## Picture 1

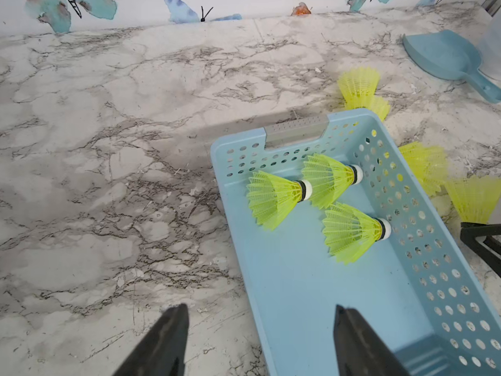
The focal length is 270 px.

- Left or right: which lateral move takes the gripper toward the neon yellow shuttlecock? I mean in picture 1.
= right
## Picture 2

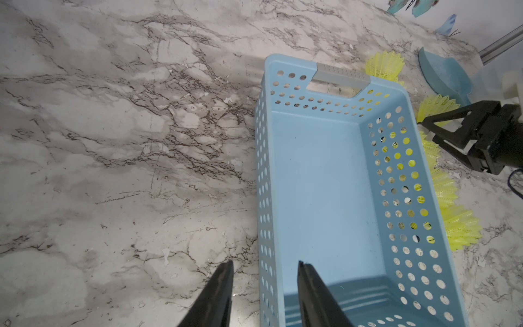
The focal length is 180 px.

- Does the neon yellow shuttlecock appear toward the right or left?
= right
